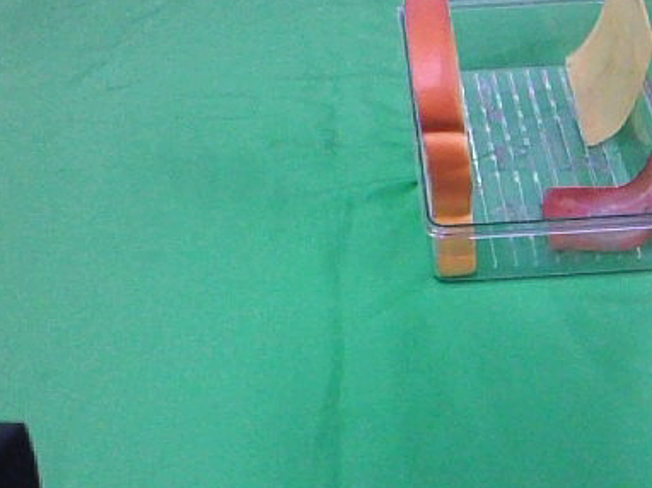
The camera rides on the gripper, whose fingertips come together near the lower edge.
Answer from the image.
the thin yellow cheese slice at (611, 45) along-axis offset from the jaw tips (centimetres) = 40.1
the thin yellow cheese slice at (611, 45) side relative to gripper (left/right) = right
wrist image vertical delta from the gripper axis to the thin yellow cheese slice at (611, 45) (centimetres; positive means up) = 1.1
